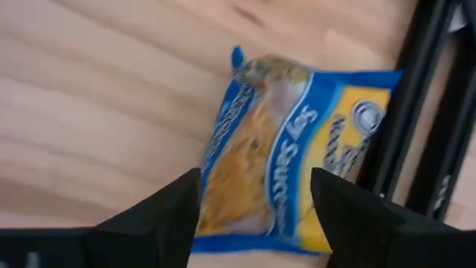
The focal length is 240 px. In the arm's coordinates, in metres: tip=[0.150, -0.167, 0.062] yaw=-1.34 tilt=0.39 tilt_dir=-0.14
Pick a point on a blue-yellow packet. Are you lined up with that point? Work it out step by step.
Blue-yellow packet: pixel (286, 149)
Where the gripper would land: (248, 169)
Offset right in the image ≈ 0.020 m
Offset up in the image ≈ 0.012 m
Image right, in the arm's axes = (cos(yaw), sin(yaw)) = (cos(-1.34), sin(-1.34)) = (0.229, -0.973)
Image up, in the arm's axes = (-sin(yaw), cos(yaw)) = (0.973, 0.229)
Move = offset right · image right + offset up · image up = 0.020 · (0.229, -0.973) + 0.012 · (0.973, 0.229) = (0.016, -0.017) m
Target = tip + move = (0.150, -0.167) + (0.016, -0.017) = (0.166, -0.184) m
Distance to move = √(0.016² + (-0.017)²) = 0.023 m
Lined up (within 0.02 m)? 0.023 ≥ 0.02, so no
